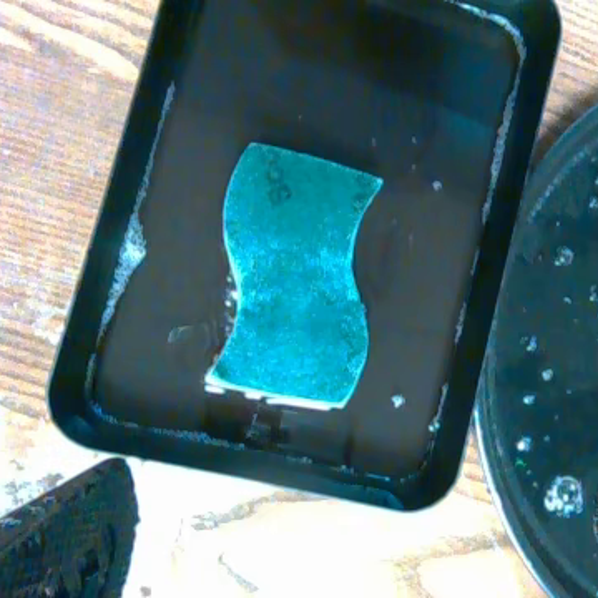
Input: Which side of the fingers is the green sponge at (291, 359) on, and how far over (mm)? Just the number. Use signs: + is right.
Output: -39
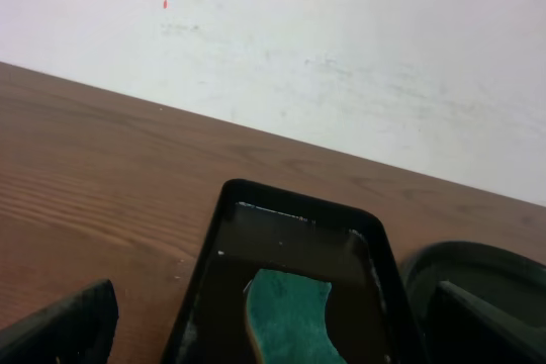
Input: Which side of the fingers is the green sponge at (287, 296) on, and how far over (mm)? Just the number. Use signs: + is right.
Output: +11
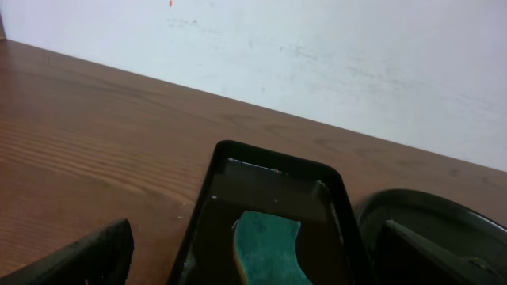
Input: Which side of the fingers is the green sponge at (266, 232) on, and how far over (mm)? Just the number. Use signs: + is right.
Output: +11
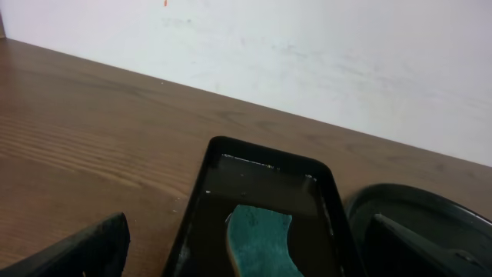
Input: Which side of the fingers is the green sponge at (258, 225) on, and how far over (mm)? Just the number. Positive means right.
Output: +11
